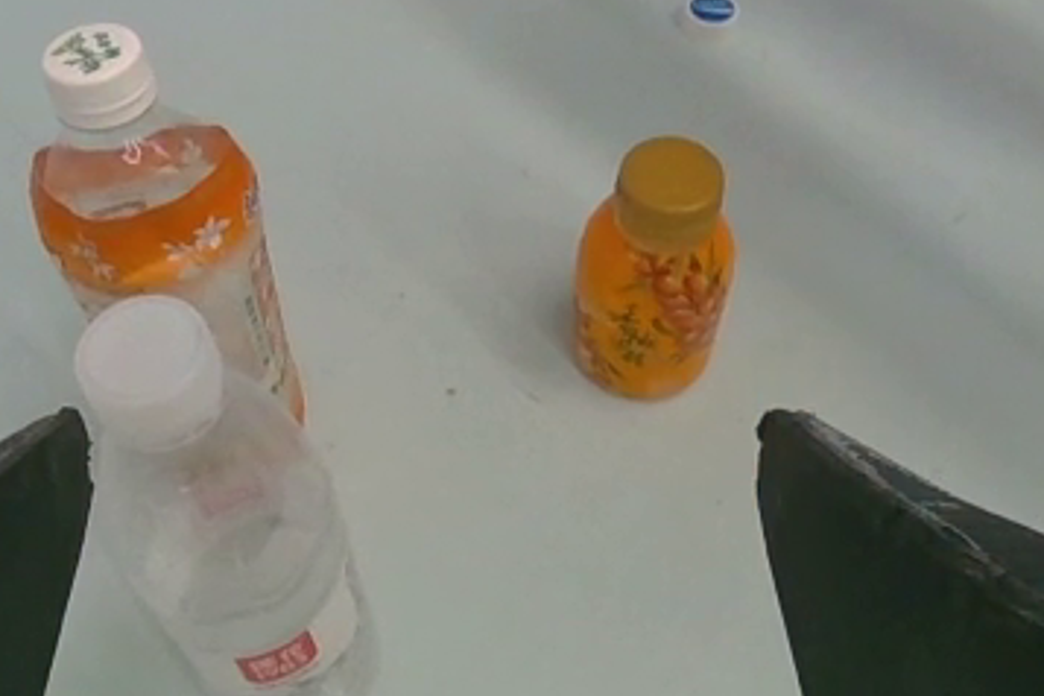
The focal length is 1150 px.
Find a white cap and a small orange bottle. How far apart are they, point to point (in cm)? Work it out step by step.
White cap: pixel (103, 86), depth ≈ 32.0 cm
Small orange bottle: pixel (653, 276), depth ≈ 43.9 cm
Difference in the image plane ≈ 18.4 cm
Depth difference = 43.9 - 32.0 = 11.9 cm
Total distance = sqrt(difference in the image plane^2 + depth difference^2) = sqrt(18.4^2 + 11.9^2) = 21.9 cm
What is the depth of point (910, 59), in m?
0.622
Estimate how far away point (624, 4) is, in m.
0.656
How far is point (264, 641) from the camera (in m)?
0.336
